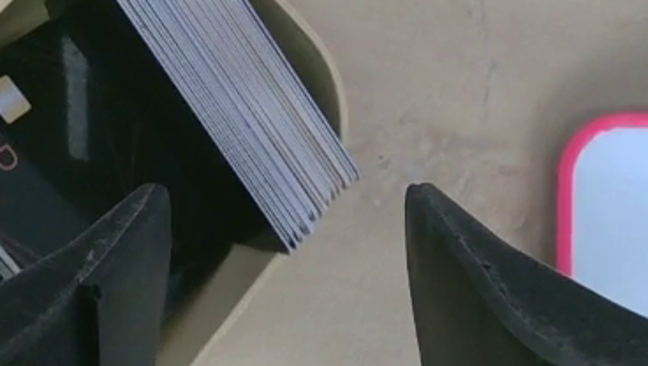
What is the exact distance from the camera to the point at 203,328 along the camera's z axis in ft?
0.719

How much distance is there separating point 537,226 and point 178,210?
169mm

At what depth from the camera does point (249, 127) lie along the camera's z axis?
0.628 ft

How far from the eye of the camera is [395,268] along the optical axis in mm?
290

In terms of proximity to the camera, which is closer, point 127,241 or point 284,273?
point 127,241

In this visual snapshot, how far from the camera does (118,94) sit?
20.6 cm

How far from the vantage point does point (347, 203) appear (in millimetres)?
278

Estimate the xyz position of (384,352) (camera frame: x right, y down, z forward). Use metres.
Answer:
(0.022, 0.062, 0.289)

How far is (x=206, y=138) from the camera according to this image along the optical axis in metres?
0.190

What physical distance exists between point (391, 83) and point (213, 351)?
11.5cm

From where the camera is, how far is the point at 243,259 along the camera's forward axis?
224 mm

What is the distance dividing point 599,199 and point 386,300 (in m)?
0.095

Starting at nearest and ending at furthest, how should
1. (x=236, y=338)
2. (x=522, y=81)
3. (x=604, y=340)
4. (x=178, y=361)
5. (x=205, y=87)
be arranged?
(x=604, y=340)
(x=205, y=87)
(x=178, y=361)
(x=236, y=338)
(x=522, y=81)

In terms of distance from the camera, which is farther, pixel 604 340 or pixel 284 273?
pixel 284 273

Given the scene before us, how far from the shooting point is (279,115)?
195mm

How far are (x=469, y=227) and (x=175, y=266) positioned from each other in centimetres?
12.2

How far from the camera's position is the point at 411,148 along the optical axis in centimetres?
29.1

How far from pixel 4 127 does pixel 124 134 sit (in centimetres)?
3.1

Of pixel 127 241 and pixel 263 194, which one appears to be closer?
pixel 127 241

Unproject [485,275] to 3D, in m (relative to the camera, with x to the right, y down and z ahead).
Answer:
(0.020, 0.011, 0.098)

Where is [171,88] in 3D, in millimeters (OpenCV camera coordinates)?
(-38, -23, 185)

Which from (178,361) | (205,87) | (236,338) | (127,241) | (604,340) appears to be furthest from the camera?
(236,338)

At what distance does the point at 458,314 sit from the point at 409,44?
0.649ft
